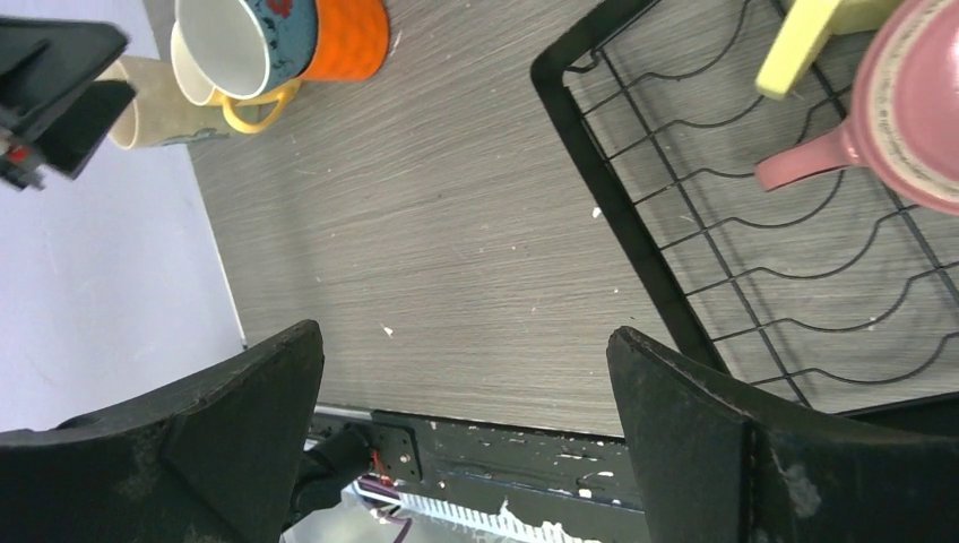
Input: Seen from the camera, which direction should I sweep my arm to get from the pink ghost-printed ceramic mug near (897, 135) over to the orange cup near (351, 28): right or left?
Output: left
Input: From the camera's view, is the claim 'the orange cup near (351, 28) is not right of the pink ghost-printed ceramic mug near (897, 135)' mistaken?
Output: no
Input: If the gripper always grabs whichever remaining object is closest to the camera, would it grab the pink ghost-printed ceramic mug near (897, 135) later than the blue flowered ceramic mug near (261, 31)?
Output: no
Input: For which would a laser rangefinder at the camera measure a shorter light flight time: the pink ghost-printed ceramic mug near (897, 135) or the orange cup near (351, 28)?
Output: the pink ghost-printed ceramic mug
